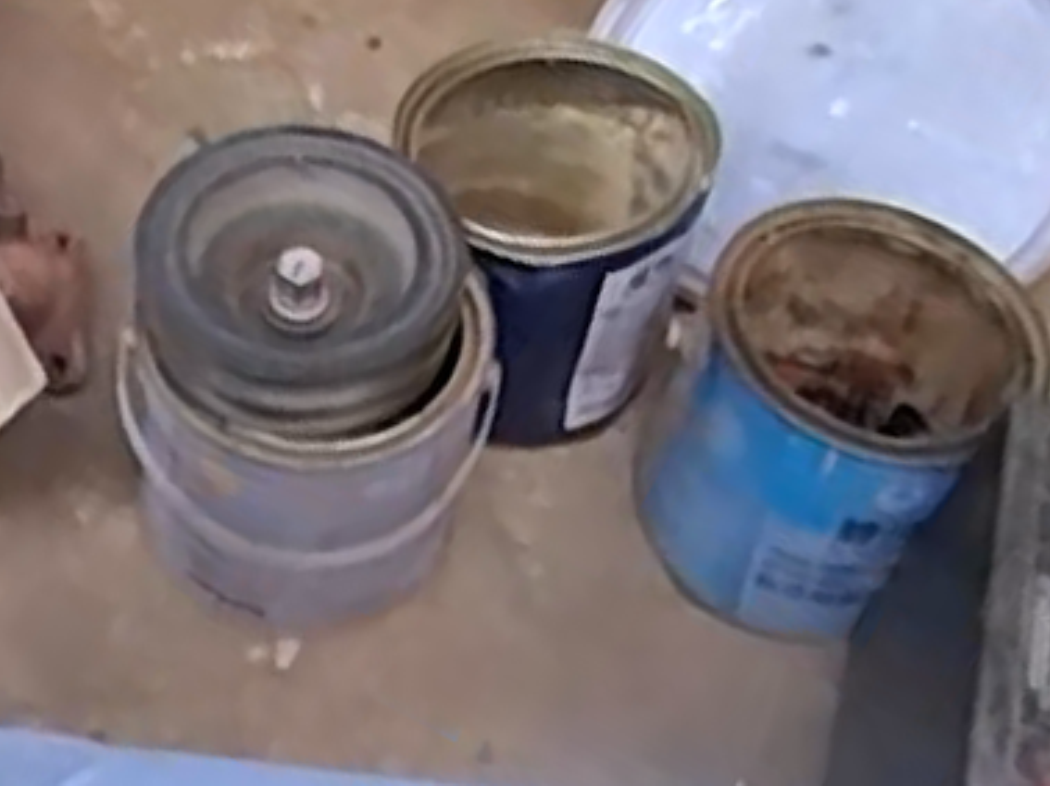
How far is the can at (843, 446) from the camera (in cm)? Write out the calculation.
Opposite edges: (953, 230), (675, 584)
True size ≈ 21.9 cm
Apparent size = √((953 − 675)² + (584 − 230)²) = 450 px
Focal length ≈ 1760 px
Distance from the camera = focal length × true size / apparent size = 1760 × 21.9 / 450 = 85.7 cm
